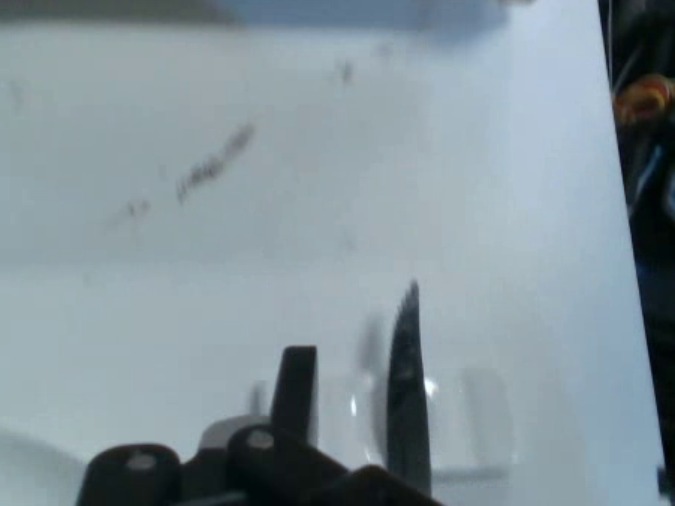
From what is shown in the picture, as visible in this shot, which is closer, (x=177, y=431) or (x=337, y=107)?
(x=177, y=431)

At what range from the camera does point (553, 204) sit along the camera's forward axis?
413 mm

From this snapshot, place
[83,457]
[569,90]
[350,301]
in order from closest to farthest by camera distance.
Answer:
[83,457], [350,301], [569,90]

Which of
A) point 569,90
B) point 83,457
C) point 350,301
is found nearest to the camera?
point 83,457

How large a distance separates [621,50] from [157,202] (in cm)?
52.3

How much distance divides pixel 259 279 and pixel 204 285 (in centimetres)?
2.3

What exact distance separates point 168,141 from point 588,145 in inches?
7.61

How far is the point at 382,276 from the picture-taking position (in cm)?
39.4

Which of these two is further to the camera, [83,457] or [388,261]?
[388,261]

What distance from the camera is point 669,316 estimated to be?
0.78m

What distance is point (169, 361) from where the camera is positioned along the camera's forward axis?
373 mm

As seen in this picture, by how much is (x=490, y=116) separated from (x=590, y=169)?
5.3cm

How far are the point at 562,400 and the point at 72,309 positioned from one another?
0.21 m

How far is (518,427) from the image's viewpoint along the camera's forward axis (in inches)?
15.18

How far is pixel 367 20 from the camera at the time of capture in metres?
0.42

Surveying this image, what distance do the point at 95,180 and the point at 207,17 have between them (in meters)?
0.09

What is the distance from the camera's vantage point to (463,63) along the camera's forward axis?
42.3 centimetres

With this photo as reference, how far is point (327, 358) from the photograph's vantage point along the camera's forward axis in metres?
0.38

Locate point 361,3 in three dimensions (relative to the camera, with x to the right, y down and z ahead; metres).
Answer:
(0.011, -0.118, 0.423)

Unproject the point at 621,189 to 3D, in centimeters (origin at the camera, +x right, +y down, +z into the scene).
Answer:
(13.2, -3.0, 42.0)

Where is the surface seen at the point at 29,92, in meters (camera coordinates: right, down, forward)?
(-0.133, -0.069, 0.391)

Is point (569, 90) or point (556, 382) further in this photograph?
point (569, 90)

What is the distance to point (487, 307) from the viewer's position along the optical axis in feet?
1.30
